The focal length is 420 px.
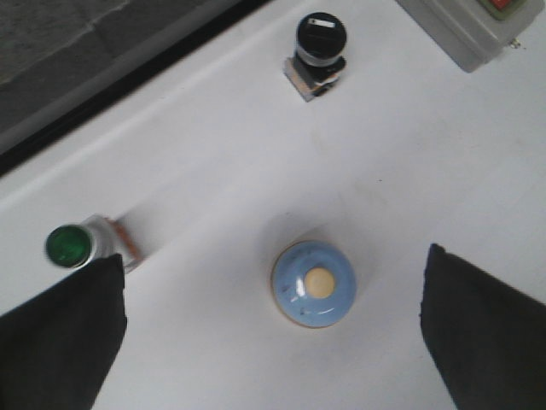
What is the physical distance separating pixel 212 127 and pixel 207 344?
16.1 cm

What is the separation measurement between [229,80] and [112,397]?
9.63 inches

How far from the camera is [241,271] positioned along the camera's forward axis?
30.6 cm

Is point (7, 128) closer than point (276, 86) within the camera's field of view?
Yes

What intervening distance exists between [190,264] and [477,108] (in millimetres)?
262

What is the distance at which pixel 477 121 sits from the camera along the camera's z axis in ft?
1.132

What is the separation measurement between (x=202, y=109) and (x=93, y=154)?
8.9cm

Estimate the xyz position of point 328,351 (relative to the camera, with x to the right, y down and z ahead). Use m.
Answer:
(0.038, 0.117, 0.296)

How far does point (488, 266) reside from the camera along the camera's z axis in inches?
12.50

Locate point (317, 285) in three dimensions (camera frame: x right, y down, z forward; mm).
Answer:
(28, 64, 268)

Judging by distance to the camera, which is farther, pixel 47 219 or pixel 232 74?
pixel 232 74

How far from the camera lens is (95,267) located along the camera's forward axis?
0.088 meters

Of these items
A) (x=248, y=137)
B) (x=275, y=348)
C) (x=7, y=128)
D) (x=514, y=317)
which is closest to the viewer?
(x=514, y=317)

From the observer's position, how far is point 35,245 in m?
0.301

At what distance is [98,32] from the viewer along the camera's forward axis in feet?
0.786

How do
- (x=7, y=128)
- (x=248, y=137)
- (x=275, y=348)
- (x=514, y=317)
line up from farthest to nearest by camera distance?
(x=248, y=137)
(x=275, y=348)
(x=7, y=128)
(x=514, y=317)

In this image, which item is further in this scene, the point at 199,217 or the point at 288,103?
the point at 288,103

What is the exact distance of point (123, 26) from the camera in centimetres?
24.5

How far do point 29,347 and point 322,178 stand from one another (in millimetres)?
275

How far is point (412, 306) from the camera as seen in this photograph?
30.7 cm

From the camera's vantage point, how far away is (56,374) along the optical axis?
0.229 ft

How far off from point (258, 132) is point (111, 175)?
0.383 ft

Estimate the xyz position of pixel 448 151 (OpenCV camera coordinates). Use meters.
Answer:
(0.140, -0.028, 0.338)
